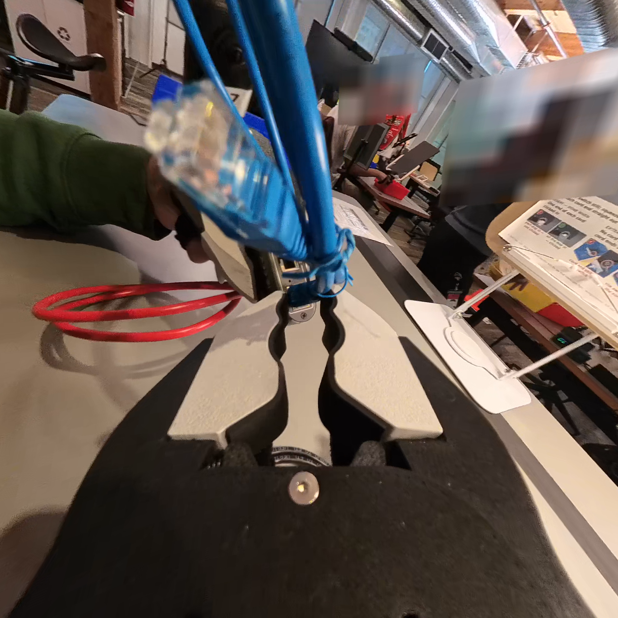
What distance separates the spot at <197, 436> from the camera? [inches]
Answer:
2.5 inches or so.
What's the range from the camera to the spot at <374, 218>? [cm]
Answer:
Roughly 374.9 centimeters from the viewpoint.
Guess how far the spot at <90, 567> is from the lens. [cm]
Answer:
Its depth is about 4.1 centimeters.
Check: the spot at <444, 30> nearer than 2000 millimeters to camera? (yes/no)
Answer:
no
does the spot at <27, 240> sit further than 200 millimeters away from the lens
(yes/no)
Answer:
yes
